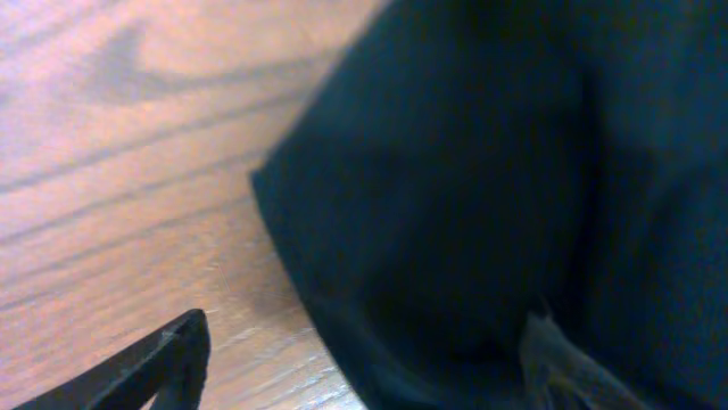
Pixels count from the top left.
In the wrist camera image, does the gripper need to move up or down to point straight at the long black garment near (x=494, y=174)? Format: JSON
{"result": "up"}

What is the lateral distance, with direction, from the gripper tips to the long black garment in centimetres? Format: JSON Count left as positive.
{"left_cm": -4.5}

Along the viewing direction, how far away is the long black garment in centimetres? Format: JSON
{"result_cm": 12.4}

